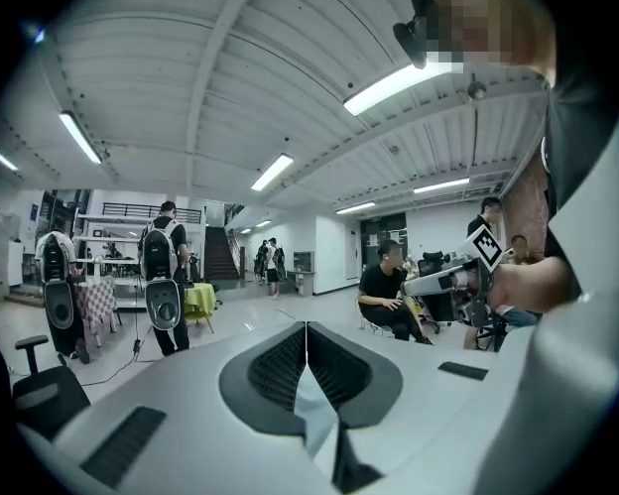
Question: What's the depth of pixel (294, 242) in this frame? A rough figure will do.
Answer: about 5.0m

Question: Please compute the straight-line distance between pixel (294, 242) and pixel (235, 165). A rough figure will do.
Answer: about 3.0m

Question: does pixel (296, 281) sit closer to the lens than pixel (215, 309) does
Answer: no

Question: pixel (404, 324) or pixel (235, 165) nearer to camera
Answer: pixel (404, 324)

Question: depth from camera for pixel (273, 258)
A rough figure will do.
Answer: about 4.3m

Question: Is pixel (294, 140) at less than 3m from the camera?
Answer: yes

